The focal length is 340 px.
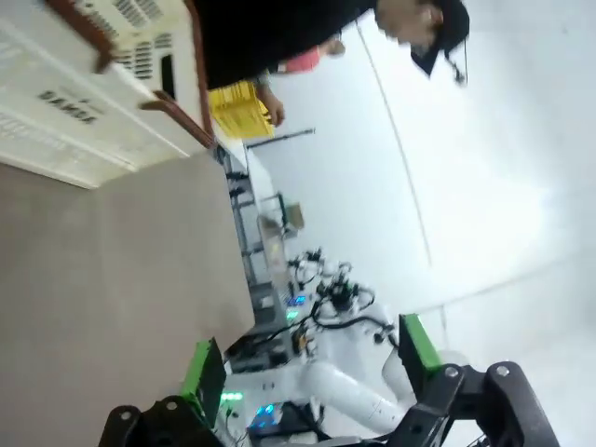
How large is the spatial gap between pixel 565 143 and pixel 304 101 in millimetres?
4172

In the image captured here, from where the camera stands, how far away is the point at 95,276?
40.4 cm

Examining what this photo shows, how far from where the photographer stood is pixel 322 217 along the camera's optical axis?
15.230ft

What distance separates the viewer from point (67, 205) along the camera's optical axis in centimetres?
37.4

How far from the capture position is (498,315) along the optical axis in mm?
4116

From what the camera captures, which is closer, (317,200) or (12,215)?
(12,215)

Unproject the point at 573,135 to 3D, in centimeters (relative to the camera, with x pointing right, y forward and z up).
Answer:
(432.8, 391.1, 147.2)

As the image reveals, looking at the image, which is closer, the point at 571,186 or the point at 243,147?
the point at 243,147

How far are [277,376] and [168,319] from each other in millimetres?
534

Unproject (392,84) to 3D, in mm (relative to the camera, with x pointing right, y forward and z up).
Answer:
(1392, 4561, 2140)

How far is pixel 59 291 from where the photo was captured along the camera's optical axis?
32.5 cm

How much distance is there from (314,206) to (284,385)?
149.39 inches

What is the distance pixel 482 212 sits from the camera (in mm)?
4253

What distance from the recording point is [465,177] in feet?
14.178

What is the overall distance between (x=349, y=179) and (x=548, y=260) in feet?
10.693

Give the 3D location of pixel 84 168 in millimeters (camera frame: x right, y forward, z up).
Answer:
(-267, 358, 76)

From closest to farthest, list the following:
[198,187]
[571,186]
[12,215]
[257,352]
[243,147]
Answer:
[12,215] → [198,187] → [243,147] → [257,352] → [571,186]

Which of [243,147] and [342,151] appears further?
[342,151]

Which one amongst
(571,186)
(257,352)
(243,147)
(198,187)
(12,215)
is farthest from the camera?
(571,186)

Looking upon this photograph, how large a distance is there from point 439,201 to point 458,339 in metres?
1.954

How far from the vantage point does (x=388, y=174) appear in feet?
14.848

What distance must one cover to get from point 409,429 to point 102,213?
50.5cm

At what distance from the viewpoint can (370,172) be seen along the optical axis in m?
4.569
